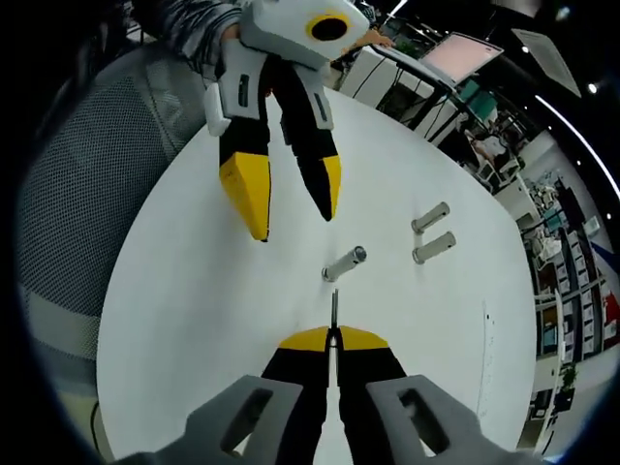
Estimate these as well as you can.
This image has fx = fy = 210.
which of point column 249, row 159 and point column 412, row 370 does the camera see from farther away point column 412, row 370
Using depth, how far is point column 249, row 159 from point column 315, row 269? 14.1 cm
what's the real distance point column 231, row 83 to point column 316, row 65 8.2 cm
